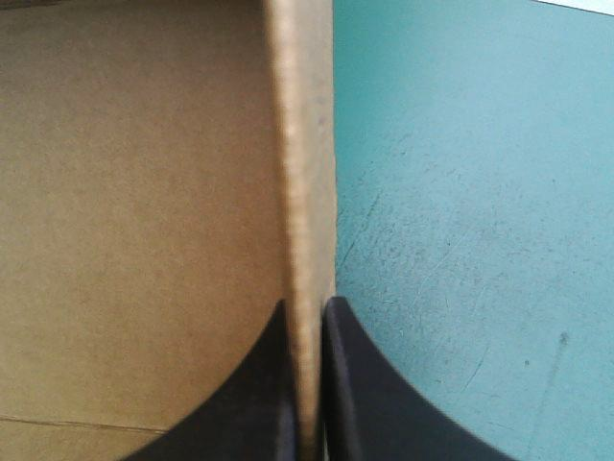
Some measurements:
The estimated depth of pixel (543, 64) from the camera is 50.4 centimeters.
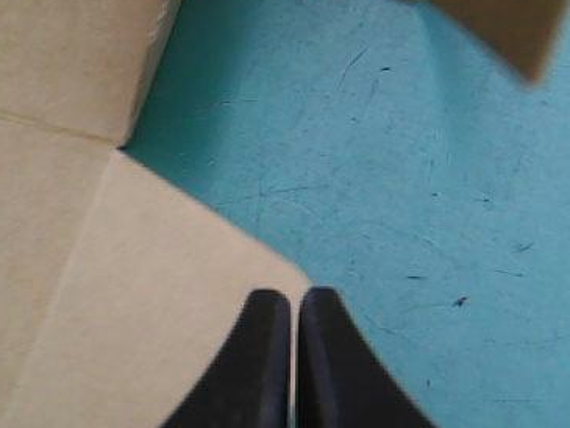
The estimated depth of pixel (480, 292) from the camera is 29.8 centimeters.
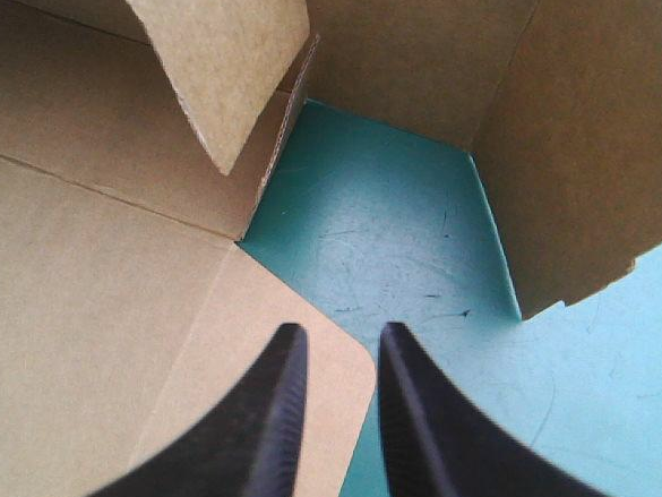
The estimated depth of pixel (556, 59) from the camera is 21.8 centimeters.
